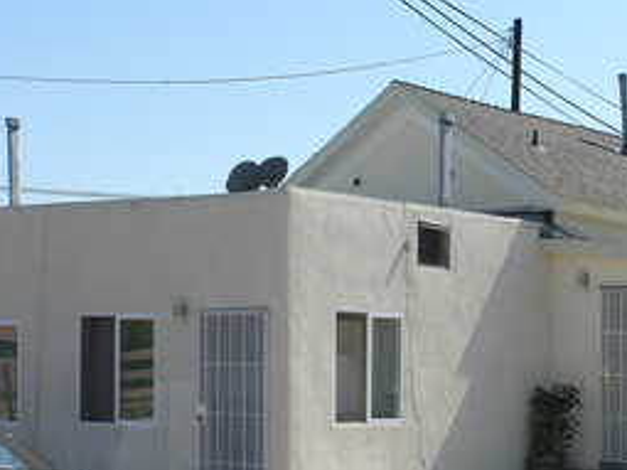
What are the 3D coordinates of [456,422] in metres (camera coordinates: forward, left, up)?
(17.76, -1.69, -2.21)

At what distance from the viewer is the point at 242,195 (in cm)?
1610

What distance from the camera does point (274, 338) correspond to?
15777 mm

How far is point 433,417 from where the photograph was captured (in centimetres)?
1742

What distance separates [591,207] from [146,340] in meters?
7.47

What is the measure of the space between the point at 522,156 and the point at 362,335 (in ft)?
21.4

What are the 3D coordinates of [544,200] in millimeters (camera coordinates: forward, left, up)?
(20846, -3193, 476)

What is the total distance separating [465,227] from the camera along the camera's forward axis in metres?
18.1

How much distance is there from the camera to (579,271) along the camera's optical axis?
63.3ft

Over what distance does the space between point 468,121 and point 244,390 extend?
28.2ft

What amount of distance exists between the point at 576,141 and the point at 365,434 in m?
11.2

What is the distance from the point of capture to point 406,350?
1708cm

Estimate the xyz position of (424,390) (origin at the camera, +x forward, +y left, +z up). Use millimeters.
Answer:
(17273, -1271, -1778)

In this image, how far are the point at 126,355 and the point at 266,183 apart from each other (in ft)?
9.63

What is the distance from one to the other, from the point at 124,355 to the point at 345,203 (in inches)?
119

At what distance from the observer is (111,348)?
673 inches

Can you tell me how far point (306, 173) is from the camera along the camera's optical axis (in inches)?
996

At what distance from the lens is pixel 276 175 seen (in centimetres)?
1834
